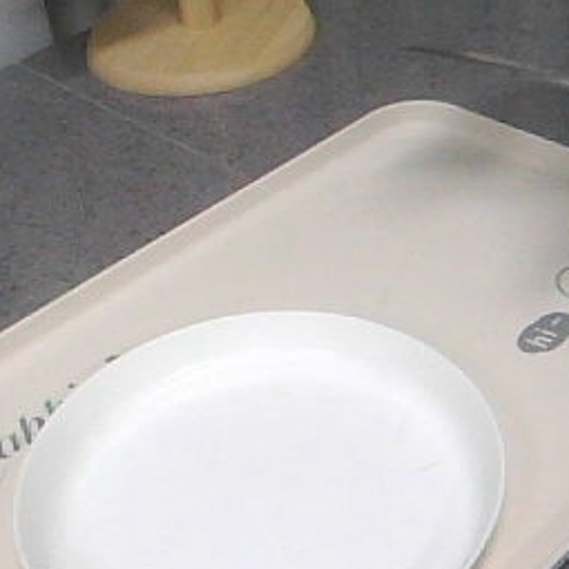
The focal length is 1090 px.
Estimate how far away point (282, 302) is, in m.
0.51
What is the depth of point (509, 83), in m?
0.65
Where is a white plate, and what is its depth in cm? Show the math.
Location: (264, 489)
Endpoints: (16, 498), (500, 498)
Apparent size = 500 - 16 = 484 px
Actual size ≈ 18.4 cm
Distance from the camera = focal length * actual size / apparent size = 1090 * 18.4 / 484 = 41.4 cm
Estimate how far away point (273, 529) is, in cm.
41.0
